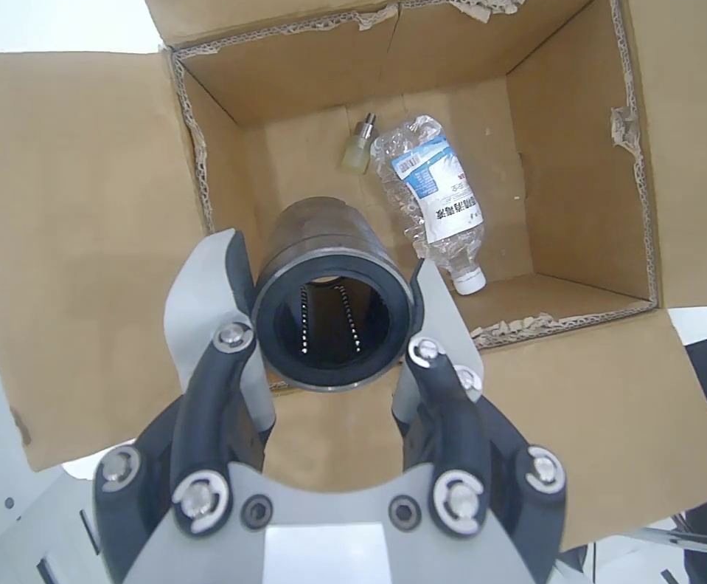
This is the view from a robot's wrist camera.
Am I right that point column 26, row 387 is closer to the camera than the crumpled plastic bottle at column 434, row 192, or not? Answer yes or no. Yes.
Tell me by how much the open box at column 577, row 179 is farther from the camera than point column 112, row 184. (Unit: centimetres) 10.8
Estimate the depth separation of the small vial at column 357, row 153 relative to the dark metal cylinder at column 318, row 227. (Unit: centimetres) 23.5
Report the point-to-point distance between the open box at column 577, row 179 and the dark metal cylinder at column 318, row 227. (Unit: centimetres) 28.8
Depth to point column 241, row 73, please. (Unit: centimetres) 24.2
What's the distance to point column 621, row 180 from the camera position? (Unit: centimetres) 25.3
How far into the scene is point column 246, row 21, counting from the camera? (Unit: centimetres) 19.5
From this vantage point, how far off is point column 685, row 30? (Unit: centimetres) 20.1
